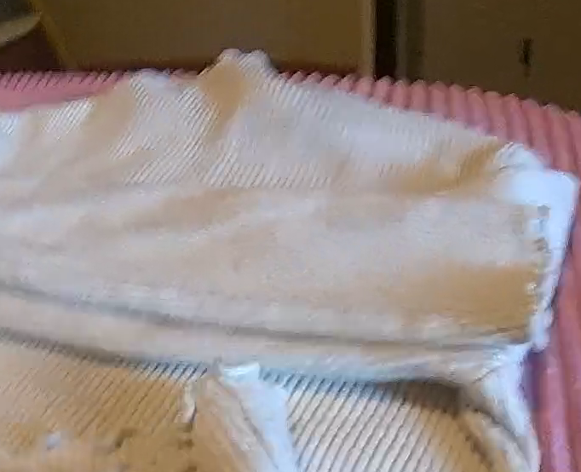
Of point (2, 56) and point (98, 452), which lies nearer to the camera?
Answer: Point (98, 452).
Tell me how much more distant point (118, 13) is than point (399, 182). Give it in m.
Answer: 1.536 m.
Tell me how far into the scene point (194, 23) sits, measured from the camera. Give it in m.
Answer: 1.849 m.
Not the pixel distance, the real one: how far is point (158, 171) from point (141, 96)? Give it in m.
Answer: 0.104 m.
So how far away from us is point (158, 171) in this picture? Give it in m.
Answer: 0.366 m.
